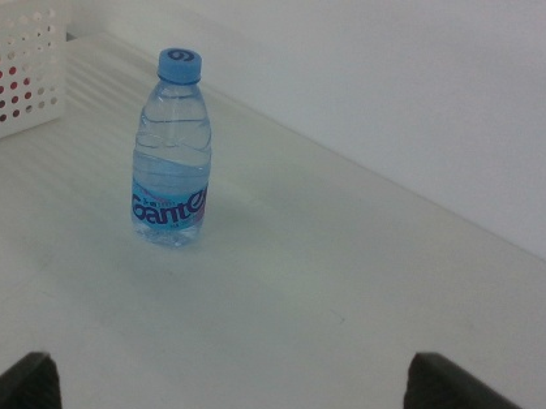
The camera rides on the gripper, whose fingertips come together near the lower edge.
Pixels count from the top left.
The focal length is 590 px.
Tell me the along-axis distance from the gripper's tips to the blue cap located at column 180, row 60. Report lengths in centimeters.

33.3 centimeters

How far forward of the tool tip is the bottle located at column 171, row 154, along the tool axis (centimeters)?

34.6 centimeters

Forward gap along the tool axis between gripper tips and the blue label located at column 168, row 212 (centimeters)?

36.1 centimeters

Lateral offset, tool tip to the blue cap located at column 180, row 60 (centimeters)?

Left: 2.5 centimeters

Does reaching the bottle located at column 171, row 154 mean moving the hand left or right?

Left

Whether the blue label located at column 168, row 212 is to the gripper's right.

No

